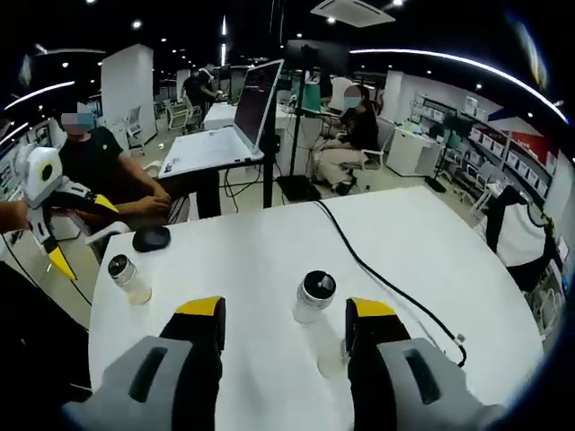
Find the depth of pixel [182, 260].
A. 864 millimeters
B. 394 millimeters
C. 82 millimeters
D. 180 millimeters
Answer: B
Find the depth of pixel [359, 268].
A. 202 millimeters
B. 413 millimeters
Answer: B
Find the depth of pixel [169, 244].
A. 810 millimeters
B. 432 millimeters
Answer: B
